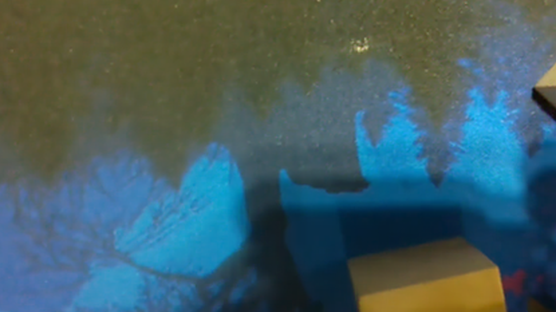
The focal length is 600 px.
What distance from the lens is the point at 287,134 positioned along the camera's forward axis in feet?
0.799

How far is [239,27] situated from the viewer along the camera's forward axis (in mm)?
242

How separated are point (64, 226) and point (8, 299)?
3.8 cm

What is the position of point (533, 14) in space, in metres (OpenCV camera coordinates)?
(0.101, -0.056, 0.234)

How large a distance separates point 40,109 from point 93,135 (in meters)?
0.023

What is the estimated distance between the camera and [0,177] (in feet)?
0.824

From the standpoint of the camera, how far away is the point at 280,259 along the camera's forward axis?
0.810 feet

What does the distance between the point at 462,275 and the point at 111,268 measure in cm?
14.0

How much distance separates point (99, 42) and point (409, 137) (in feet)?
0.420

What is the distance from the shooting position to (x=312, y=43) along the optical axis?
0.240 meters

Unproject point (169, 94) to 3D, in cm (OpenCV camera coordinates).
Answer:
(-4.3, -2.4, 24.5)

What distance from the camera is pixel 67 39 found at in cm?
24.6

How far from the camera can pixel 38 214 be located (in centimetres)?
25.1

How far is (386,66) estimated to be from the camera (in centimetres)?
23.9

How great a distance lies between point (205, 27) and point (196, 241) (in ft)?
0.281

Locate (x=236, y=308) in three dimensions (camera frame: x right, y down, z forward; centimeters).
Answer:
(-1.7, 6.3, 24.9)

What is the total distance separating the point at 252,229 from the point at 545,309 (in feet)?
0.411

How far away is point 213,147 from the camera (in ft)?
0.805
